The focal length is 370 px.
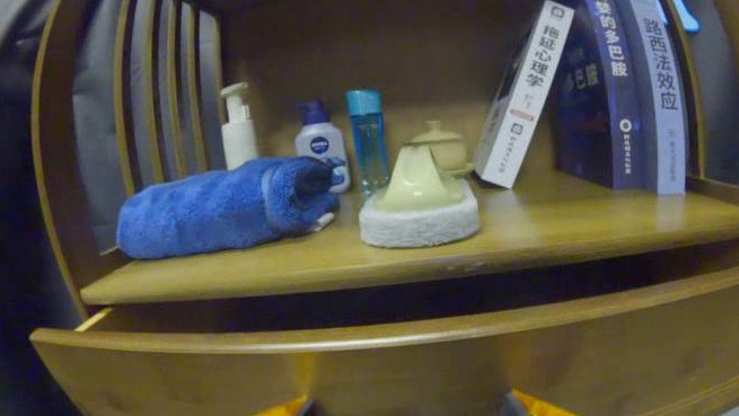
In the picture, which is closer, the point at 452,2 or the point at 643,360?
the point at 643,360

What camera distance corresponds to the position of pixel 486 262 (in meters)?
0.18

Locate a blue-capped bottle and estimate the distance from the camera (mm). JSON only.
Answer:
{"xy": [319, 139], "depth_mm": 467}

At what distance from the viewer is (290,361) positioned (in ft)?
0.43

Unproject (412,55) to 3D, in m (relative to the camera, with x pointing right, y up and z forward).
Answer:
(0.055, 0.261, 0.504)

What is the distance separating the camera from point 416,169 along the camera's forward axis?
0.23m

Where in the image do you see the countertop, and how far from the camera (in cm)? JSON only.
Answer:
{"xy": [586, 231], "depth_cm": 19.6}

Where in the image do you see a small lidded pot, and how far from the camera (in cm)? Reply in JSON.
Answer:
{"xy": [440, 143], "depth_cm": 41.7}

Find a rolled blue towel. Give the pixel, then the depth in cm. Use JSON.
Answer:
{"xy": [211, 209], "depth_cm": 24.9}

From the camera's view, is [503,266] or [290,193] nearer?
[503,266]

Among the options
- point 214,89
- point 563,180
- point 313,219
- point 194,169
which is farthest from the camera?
point 214,89

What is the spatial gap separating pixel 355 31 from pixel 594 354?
0.55 m

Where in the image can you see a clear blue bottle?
[367, 139]

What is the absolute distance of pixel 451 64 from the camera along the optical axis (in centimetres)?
50.2

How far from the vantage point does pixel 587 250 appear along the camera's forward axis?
0.18 m

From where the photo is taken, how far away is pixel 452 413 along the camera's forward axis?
0.421 ft

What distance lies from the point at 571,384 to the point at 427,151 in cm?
18.2

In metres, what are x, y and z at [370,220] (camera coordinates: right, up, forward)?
(0.001, -0.008, 0.218)

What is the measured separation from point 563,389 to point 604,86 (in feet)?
1.05

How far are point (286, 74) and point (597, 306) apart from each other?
533mm

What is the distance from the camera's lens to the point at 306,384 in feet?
0.44

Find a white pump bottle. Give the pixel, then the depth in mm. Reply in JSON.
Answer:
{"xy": [237, 126], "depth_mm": 445}

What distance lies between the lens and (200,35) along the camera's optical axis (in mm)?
469
